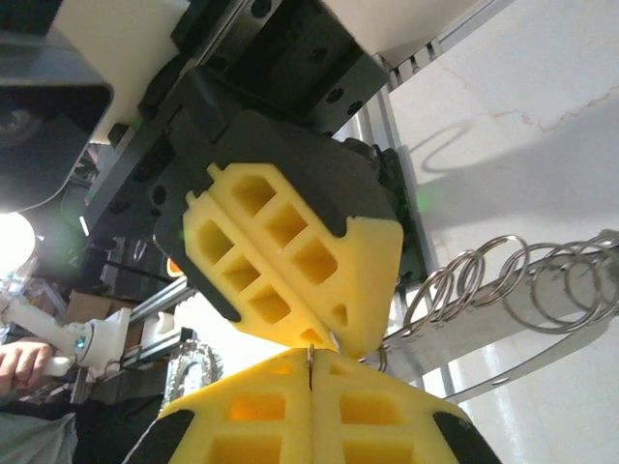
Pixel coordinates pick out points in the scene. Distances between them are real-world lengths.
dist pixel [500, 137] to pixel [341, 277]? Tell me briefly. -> Looks like 39.5 cm.
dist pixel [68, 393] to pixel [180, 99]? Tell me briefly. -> Looks like 111.2 cm.
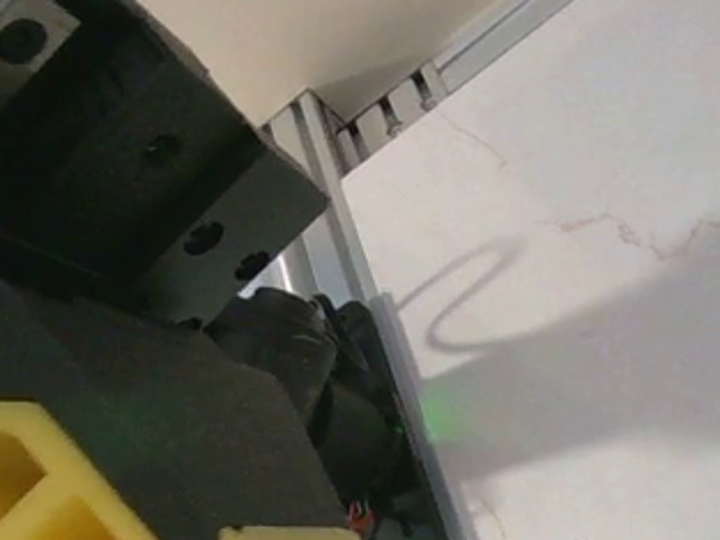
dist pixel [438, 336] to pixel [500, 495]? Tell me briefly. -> Looks like 10.7 cm.
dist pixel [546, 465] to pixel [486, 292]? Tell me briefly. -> Looks like 11.2 cm.
